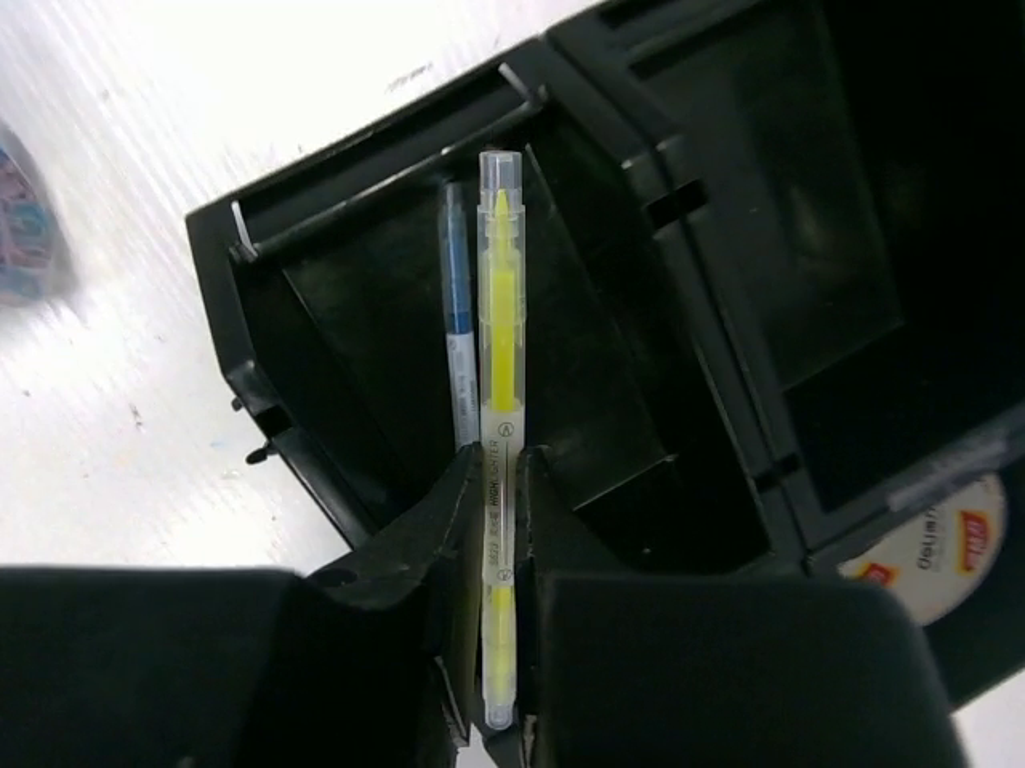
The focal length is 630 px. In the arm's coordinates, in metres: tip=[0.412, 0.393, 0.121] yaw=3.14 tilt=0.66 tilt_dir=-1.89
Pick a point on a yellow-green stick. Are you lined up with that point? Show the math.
Yellow-green stick: pixel (500, 320)
Spot straight below the gripper: (502, 460)
Error right in the picture ≈ -0.001 m
Error up in the picture ≈ 0.034 m
Picture right, in the arm's axes = (cos(yaw), sin(yaw)) = (cos(3.14), sin(3.14)) = (-1.000, 0.002)
Picture up, in the arm's axes = (-sin(yaw), cos(yaw)) = (-0.002, -1.000)
Move = error right × picture right + error up × picture up = -0.001 × (-1.000, 0.002) + 0.034 × (-0.002, -1.000) = (0.001, -0.034) m
Goal = tip + move = (0.412, 0.393) + (0.001, -0.034) = (0.413, 0.359) m
Distance to move = √(0.001² + (-0.034)²) = 0.034 m
Lined up (within 0.02 m)? 0.034 ≥ 0.02, so no
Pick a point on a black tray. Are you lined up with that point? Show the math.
Black tray: pixel (241, 304)
Spot straight below the gripper: (502, 460)
Error right in the picture ≈ -0.061 m
Error up in the picture ≈ 0.034 m
Picture right, in the arm's axes = (cos(yaw), sin(yaw)) = (cos(3.14), sin(3.14)) = (-1.000, 0.002)
Picture up, in the arm's axes = (-sin(yaw), cos(yaw)) = (-0.002, -1.000)
Move = error right × picture right + error up × picture up = -0.061 × (-1.000, 0.002) + 0.034 × (-0.002, -1.000) = (0.061, -0.034) m
Goal = tip + move = (0.412, 0.393) + (0.061, -0.034) = (0.473, 0.359) m
Distance to move = √(0.061² + (-0.034)²) = 0.070 m
Lined up (within 0.02 m)? 0.070 ≥ 0.02, so no
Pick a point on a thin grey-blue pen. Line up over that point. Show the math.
Thin grey-blue pen: pixel (460, 304)
Spot straight below the gripper: (502, 460)
Error right in the picture ≈ 0.002 m
Error up in the picture ≈ 0.026 m
Picture right, in the arm's axes = (cos(yaw), sin(yaw)) = (cos(3.14), sin(3.14)) = (-1.000, 0.002)
Picture up, in the arm's axes = (-sin(yaw), cos(yaw)) = (-0.002, -1.000)
Move = error right × picture right + error up × picture up = 0.002 × (-1.000, 0.002) + 0.026 × (-0.002, -1.000) = (-0.002, -0.026) m
Goal = tip + move = (0.412, 0.393) + (-0.002, -0.026) = (0.410, 0.367) m
Distance to move = √((-0.002)² + (-0.026)²) = 0.026 m
Lined up to begin with (within 0.02 m)? 0.026 ≥ 0.02, so no
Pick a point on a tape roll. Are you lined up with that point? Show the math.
Tape roll: pixel (945, 552)
Spot straight below the gripper: (502, 460)
Error right in the picture ≈ 0.216 m
Error up in the picture ≈ -0.090 m
Picture right, in the arm's axes = (cos(yaw), sin(yaw)) = (cos(3.14), sin(3.14)) = (-1.000, 0.002)
Picture up, in the arm's axes = (-sin(yaw), cos(yaw)) = (-0.002, -1.000)
Move = error right × picture right + error up × picture up = 0.216 × (-1.000, 0.002) + (-0.090) × (-0.002, -1.000) = (-0.216, 0.090) m
Goal = tip + move = (0.412, 0.393) + (-0.216, 0.090) = (0.196, 0.483) m
Distance to move = √((-0.216)² + 0.090²) = 0.234 m
Lined up (within 0.02 m)? 0.234 ≥ 0.02, so no
